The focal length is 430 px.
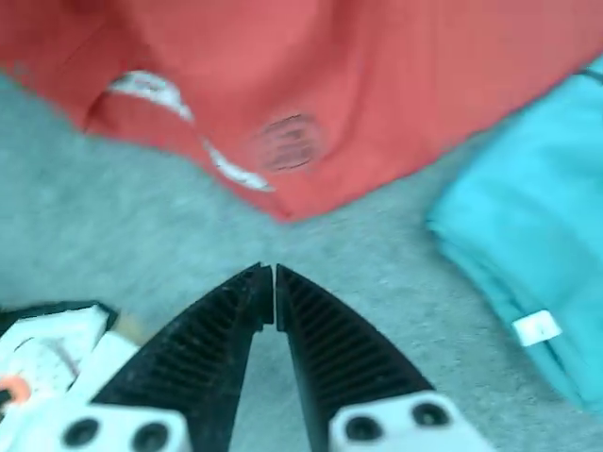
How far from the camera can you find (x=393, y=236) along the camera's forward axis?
0.723 feet

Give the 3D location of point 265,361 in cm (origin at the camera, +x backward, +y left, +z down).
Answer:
(-25.2, 2.1, 8.0)

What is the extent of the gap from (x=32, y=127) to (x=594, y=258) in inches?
10.40

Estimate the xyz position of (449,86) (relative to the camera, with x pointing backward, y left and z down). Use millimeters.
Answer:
(-190, -65, -62)

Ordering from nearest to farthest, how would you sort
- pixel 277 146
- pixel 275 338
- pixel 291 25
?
pixel 291 25 < pixel 277 146 < pixel 275 338

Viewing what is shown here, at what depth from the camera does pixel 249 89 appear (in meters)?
0.187

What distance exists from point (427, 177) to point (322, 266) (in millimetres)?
69

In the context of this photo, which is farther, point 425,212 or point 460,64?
point 425,212

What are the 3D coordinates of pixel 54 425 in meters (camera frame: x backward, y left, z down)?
(-0.072, 0.042, 0.034)

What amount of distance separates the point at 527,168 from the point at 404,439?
0.502ft

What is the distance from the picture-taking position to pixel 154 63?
0.600 feet

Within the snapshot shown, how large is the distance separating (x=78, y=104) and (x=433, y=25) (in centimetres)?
15.7

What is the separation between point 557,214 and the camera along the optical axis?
19.0 centimetres

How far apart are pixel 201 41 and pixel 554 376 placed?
23.4 cm

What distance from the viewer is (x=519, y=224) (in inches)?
7.42

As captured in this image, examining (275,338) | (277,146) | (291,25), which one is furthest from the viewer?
(275,338)

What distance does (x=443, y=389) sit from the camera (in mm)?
266

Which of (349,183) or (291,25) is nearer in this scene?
(291,25)

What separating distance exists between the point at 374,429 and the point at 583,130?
0.558 ft

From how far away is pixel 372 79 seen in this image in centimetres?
18.8

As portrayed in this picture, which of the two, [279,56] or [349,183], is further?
[349,183]

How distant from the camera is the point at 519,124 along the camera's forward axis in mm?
189

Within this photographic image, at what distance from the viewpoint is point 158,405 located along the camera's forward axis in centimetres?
8.1
